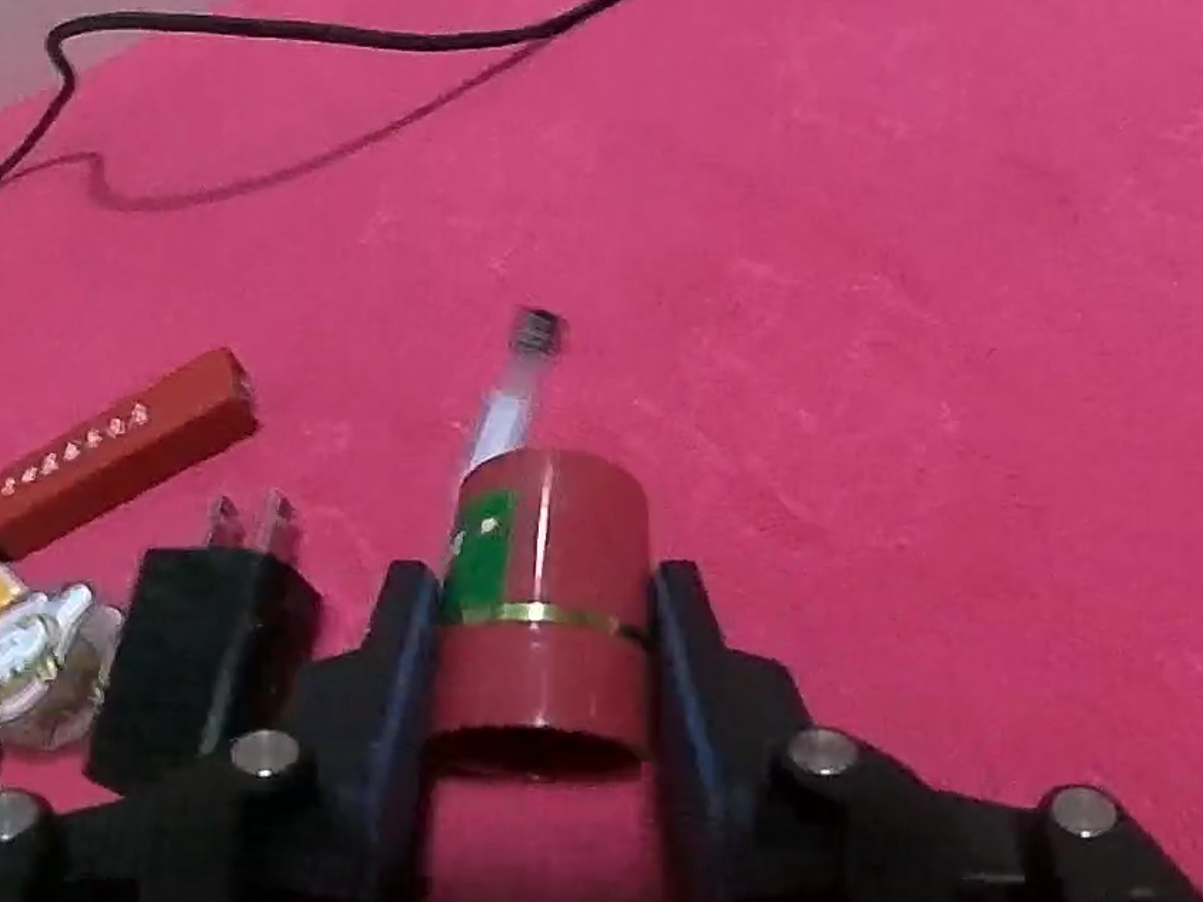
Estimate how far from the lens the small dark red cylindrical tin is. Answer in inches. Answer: ~4.0 in
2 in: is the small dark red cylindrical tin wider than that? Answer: No
